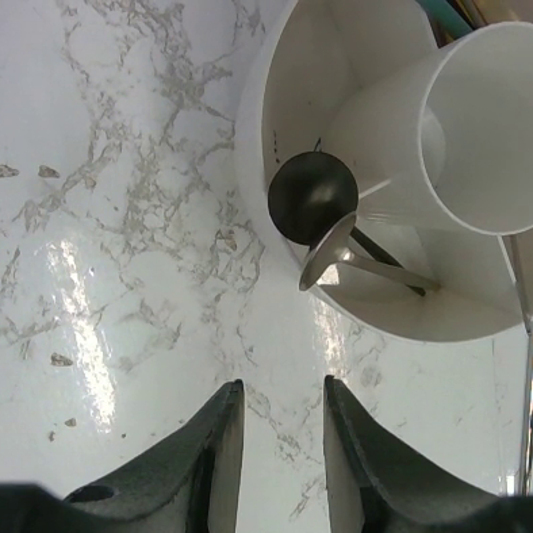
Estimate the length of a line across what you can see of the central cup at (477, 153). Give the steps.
Real span: about 6.1 cm
Edges: (427, 57), (518, 232)
Span in the image = sqrt((518 - 427)^2 + (232 - 57)^2) = 197 px
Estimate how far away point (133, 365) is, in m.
0.272
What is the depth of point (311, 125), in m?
0.252
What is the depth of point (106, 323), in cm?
26.5
